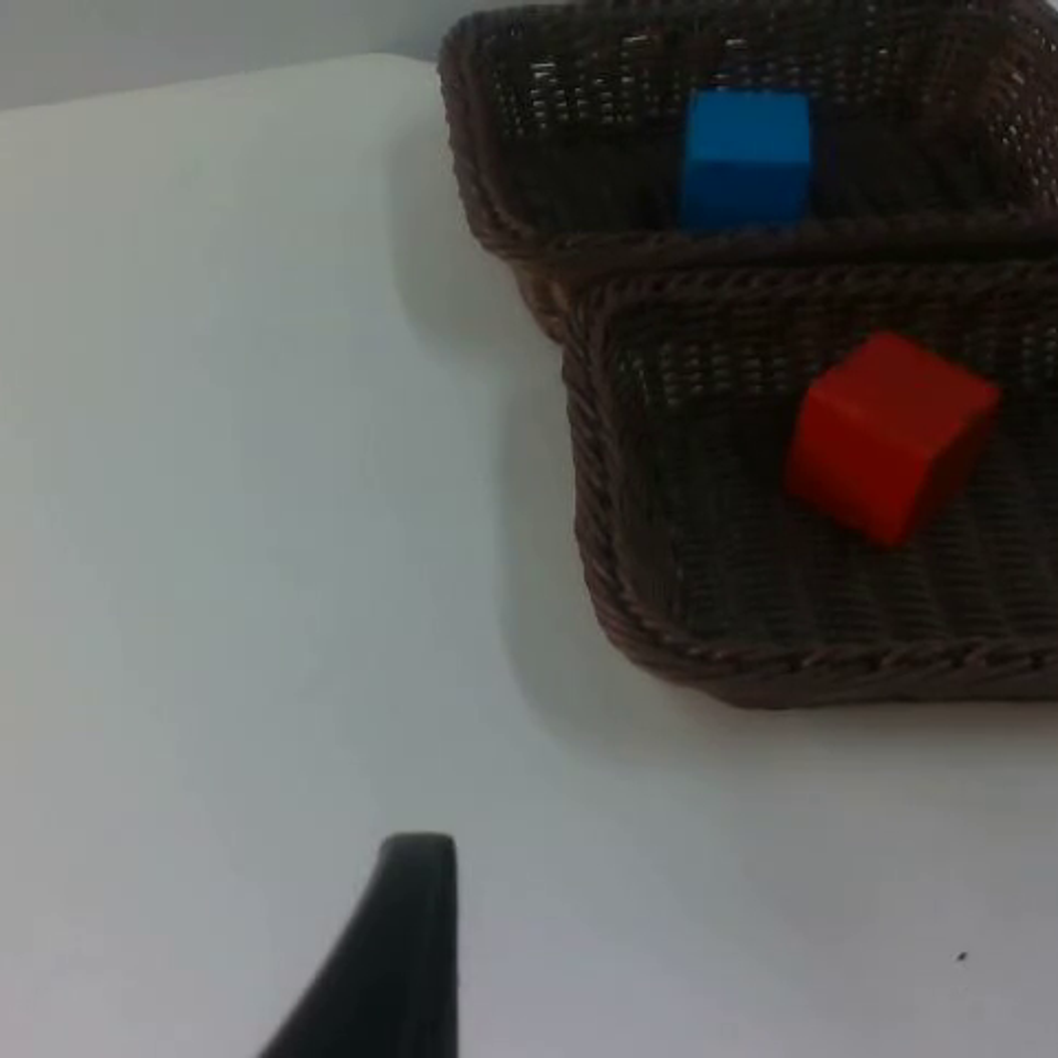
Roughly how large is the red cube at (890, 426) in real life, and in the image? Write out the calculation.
Physical span ≈ 6.6 cm
Edge pixels: (839, 520), (930, 354)
Apparent span = √((930 - 839)² + (520 - 354)²) = 189 px
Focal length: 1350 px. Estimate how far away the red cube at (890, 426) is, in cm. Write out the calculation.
Depth = focal length × physical span / apparent span = 1350 × 6.6 / 189 = 47.1 cm
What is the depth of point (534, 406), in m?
0.566
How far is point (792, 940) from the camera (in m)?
0.413
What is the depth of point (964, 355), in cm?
52.8
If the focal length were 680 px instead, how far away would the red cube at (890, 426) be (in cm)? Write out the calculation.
Depth = focal length × physical span / apparent span = 680 × 6.6 / 189 = 23.7 cm
